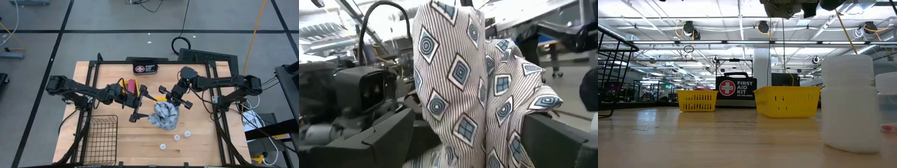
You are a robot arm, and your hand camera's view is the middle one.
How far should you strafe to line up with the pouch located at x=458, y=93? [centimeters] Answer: Left by 0.5cm
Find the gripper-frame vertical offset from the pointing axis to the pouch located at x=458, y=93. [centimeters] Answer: Up by 1.6cm
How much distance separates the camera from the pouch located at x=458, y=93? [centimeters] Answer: 10.1cm
